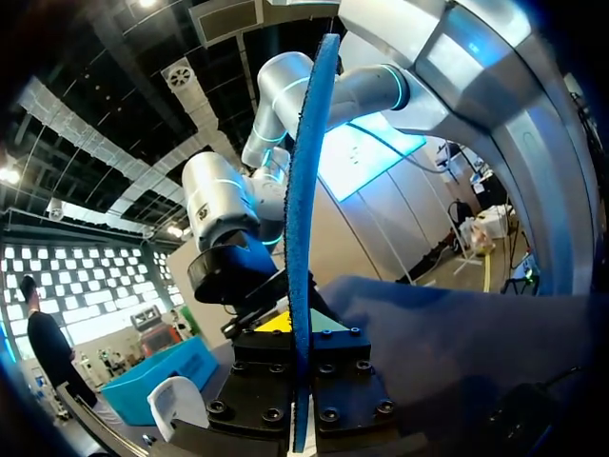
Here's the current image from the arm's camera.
Query: Who is nearer to the camera, the point at (136, 251) or the point at (386, 183)?
Result: point at (386, 183)
Query: the point at (393, 101) further from lens than the point at (346, 148)
Result: no
Query: How far does the point at (335, 173) lie from the point of view of this shot in feet?
Result: 6.1
Query: Quick one: depth of the point at (244, 243) in feet?
Result: 0.7
